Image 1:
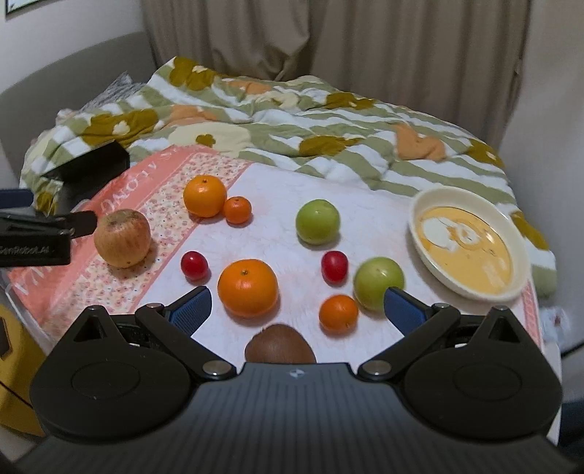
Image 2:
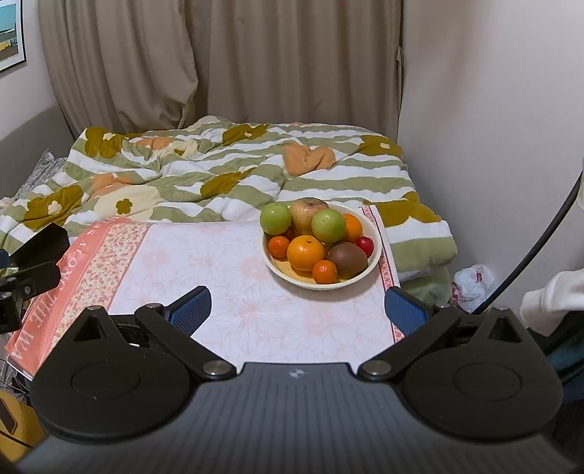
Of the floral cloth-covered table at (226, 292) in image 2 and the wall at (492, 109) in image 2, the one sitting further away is the wall.
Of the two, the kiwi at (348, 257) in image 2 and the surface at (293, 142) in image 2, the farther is the surface at (293, 142) in image 2.
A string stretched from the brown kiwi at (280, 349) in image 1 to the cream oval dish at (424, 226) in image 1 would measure 10.3 inches.
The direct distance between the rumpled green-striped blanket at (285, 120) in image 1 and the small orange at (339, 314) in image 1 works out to 32.8 inches.
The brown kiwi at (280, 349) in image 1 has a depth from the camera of 7.8 inches.
